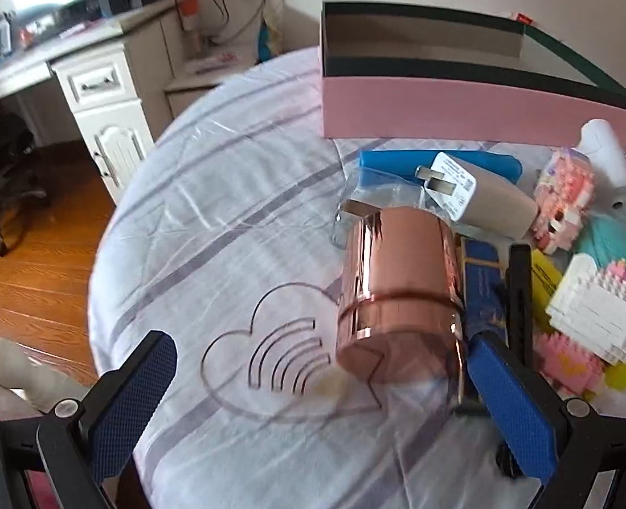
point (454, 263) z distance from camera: 11.9 cm.
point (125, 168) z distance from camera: 109.4 cm.
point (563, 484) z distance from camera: 4.2 cm.
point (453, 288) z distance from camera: 11.1 cm.
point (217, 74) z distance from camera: 102.3 cm.
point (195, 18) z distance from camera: 104.9 cm.
